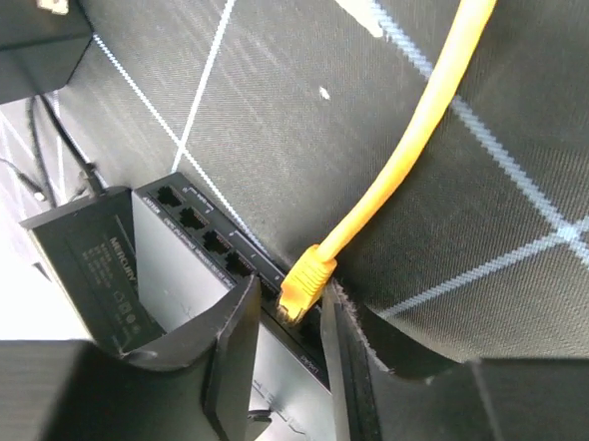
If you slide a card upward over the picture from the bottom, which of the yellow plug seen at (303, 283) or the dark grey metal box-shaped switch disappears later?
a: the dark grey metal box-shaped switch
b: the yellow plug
a
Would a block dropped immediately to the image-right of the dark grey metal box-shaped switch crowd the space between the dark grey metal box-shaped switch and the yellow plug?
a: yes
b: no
a
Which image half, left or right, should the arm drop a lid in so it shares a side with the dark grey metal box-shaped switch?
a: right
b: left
b
